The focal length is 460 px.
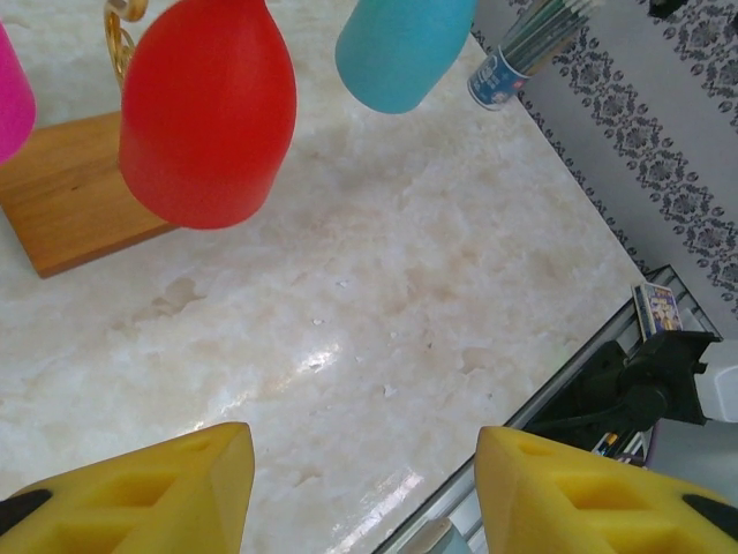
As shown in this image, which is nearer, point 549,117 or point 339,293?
point 339,293

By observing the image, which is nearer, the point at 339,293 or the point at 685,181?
the point at 339,293

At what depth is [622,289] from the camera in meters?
0.641

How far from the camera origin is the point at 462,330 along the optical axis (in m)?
0.506

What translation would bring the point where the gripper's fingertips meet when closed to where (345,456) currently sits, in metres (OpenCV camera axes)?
(-0.015, 0.123, 0.312)

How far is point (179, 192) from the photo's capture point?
21.0 centimetres

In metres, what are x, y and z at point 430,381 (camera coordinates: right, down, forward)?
(0.071, 0.104, 0.468)

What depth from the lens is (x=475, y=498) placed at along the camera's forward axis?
1.445 feet

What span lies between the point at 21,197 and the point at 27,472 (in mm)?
208

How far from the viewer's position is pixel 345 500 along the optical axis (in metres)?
0.393

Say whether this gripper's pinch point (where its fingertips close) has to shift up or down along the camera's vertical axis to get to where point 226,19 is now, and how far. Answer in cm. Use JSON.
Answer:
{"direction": "up", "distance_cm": 13.0}

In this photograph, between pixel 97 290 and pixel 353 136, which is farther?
pixel 353 136

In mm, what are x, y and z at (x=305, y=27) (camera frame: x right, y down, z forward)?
(-72, -324, 576)

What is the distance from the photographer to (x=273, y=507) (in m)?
0.369

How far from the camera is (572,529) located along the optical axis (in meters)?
0.056

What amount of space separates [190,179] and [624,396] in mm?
445

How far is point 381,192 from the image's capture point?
53.0cm

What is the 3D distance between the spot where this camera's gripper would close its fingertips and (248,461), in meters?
0.024

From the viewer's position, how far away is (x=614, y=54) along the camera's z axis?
2.106 ft

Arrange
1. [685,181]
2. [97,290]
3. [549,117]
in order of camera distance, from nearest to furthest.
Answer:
[97,290]
[685,181]
[549,117]

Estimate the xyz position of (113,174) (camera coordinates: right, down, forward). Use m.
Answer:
(-0.216, -0.092, 0.392)

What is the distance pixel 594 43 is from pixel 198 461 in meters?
0.785

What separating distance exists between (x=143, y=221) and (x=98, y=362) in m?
0.123

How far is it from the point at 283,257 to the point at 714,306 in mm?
657

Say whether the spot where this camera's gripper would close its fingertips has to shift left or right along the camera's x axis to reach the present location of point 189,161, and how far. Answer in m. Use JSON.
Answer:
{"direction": "left", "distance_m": 0.074}

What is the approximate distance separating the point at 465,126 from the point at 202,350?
461 millimetres

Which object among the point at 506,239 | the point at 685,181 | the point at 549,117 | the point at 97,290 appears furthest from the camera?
the point at 549,117
